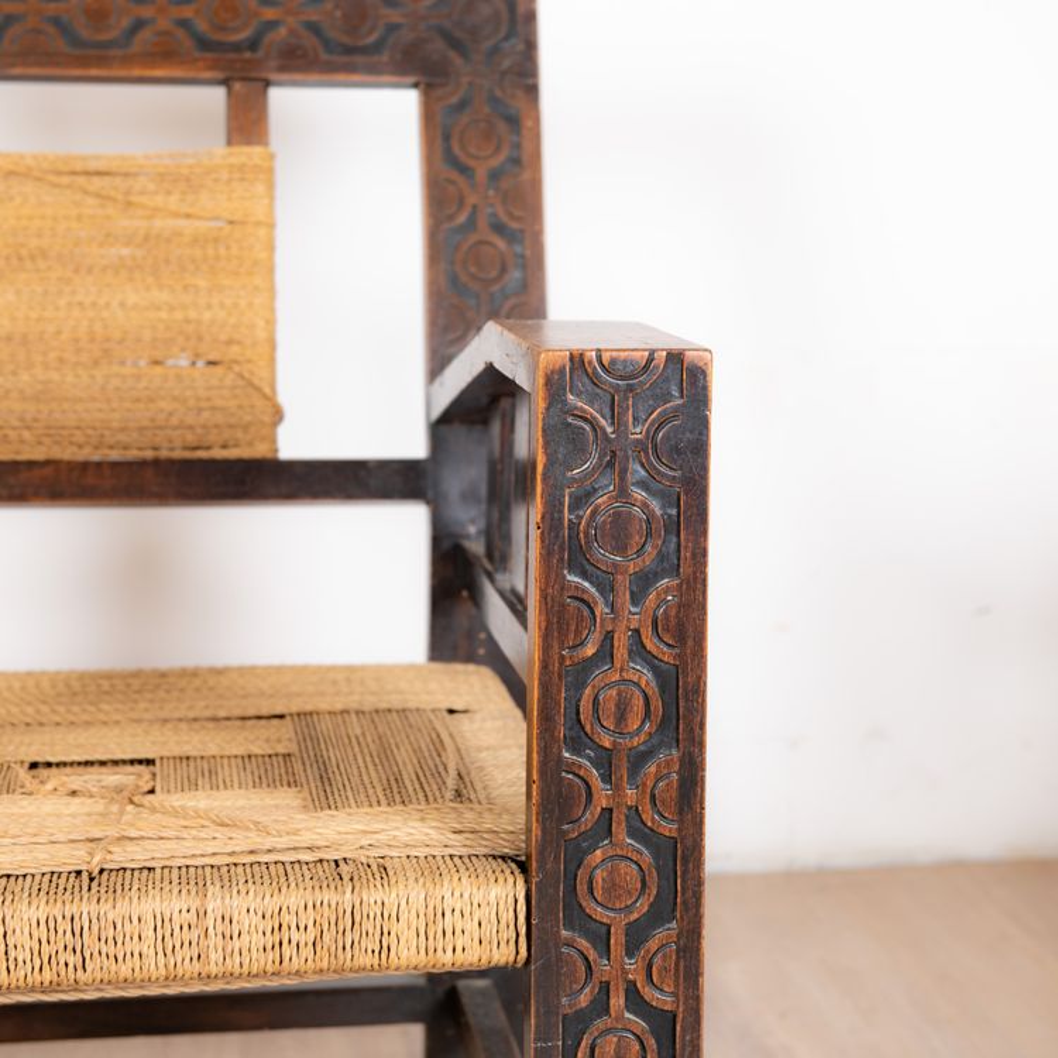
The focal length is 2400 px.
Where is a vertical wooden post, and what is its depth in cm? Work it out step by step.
Position in the image: (247, 113)
Opposite edges: (247, 81), (247, 146)
Span in the image = 146 - 81 = 65 px
True span ~ 4.5 cm
Depth = focal length * true span / span in the image = 2400 * 4.5 / 65 = 166.2 cm
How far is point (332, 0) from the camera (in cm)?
167.1
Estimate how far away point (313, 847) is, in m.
1.218
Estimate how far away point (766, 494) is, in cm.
225.2
